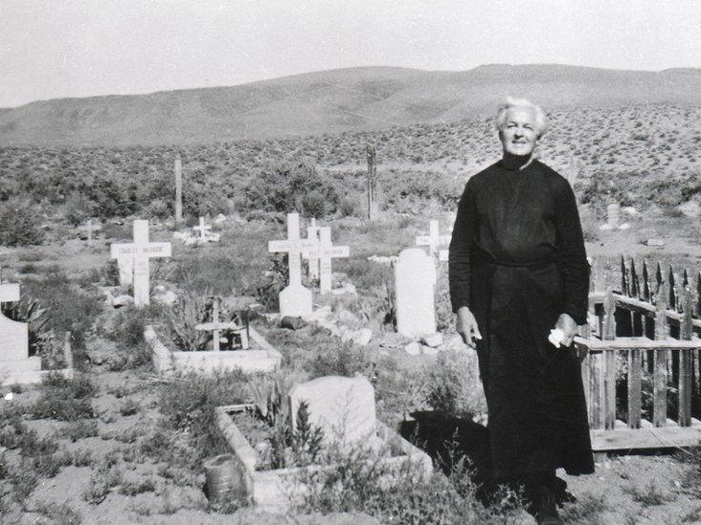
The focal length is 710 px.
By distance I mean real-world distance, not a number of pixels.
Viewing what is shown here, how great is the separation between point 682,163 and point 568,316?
38.1 meters

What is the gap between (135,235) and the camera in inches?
421

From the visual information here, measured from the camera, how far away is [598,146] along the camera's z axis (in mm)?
44305

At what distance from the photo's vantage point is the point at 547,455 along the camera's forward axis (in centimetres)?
376

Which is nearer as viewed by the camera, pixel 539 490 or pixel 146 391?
pixel 539 490

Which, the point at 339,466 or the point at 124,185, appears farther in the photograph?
the point at 124,185

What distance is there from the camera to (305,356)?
7.97m

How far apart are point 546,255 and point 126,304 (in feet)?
27.2

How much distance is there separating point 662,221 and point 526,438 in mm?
21035

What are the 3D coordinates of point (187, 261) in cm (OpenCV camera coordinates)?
(-339, -2, 1464)

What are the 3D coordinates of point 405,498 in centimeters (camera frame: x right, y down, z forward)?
(30, 130, 388)

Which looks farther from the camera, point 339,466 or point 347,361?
point 347,361

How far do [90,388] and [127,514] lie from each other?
2.57 m

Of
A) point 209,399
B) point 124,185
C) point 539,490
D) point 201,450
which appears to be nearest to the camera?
point 539,490

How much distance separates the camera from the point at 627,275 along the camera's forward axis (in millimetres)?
6764

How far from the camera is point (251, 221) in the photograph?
24796mm

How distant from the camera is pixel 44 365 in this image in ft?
23.5

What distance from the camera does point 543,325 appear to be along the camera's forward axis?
12.1 feet

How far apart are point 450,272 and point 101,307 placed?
762cm

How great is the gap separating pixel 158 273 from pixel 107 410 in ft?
23.2

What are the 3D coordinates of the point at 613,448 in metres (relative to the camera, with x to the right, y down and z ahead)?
(1.75, 1.23, 4.72)

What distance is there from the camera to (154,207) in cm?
2599

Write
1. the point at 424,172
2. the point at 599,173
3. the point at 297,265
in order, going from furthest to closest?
the point at 424,172
the point at 599,173
the point at 297,265
